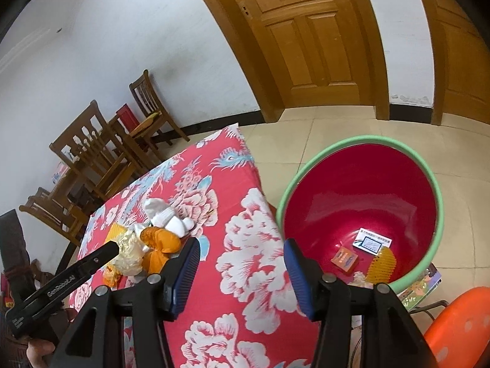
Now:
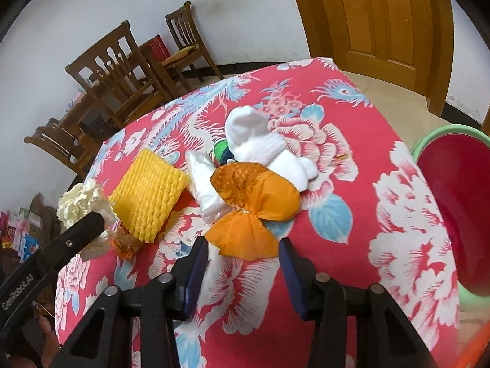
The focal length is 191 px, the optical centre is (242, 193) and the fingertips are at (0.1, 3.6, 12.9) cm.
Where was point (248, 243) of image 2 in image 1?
[158, 265]
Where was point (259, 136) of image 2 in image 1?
[160, 212]
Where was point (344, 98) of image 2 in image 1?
[227, 164]
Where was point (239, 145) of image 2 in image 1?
[152, 218]
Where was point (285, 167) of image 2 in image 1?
[173, 226]
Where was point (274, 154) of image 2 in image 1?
[167, 220]
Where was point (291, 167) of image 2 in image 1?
[176, 225]
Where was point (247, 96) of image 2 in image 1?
[174, 176]
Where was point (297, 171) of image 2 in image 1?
[179, 227]
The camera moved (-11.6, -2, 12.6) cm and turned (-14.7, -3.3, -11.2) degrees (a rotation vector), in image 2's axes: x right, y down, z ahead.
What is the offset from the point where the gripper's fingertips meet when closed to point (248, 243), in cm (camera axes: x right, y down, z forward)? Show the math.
In image 1: (158, 265)
Lens distortion: too large to triangulate
Depth by eye ≈ 12.6 cm
Right of the camera = (x - centre x) * depth / focal length = (248 - 242) * 12.6 / 191 = 0.4 cm
Down from the camera = (y - centre y) * depth / focal length = (243 - 193) * 12.6 / 191 = 3.3 cm
From the fingertips = (right, down, depth) - fingertips = (0.4, 3.3, 12.6) - (0.1, 3.6, 12.9) = (0.3, -0.3, -0.3) cm
Between the fingers? yes
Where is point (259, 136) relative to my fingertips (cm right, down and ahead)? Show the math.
In image 1: (160, 212)
Lens distortion: too large to triangulate
Depth by eye ≈ 14.0 cm
Right of the camera = (x - centre x) * depth / focal length = (259 - 242) * 14.0 / 191 = 1.2 cm
Down from the camera = (y - centre y) * depth / focal length = (136 - 193) * 14.0 / 191 = -4.2 cm
From the fingertips = (right, down, depth) - fingertips = (1.2, -4.2, 14.0) - (0.1, 3.6, 12.9) = (1.1, -7.8, 1.1) cm
Between the fingers? no
